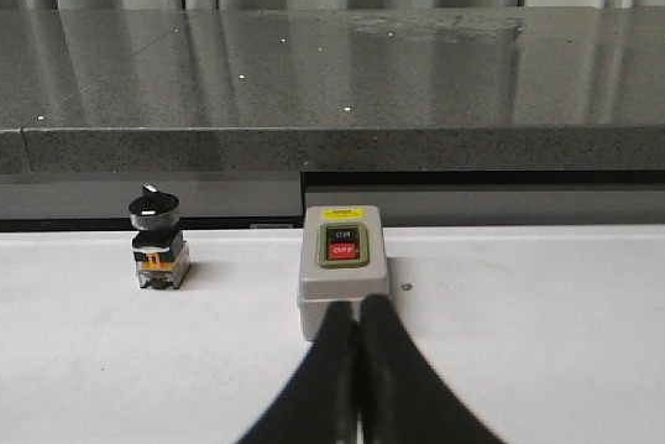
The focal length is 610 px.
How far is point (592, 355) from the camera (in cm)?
39.5
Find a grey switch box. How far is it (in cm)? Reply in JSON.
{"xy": [341, 261], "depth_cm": 40.4}
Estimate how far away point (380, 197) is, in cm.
55.2
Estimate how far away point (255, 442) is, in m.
0.07
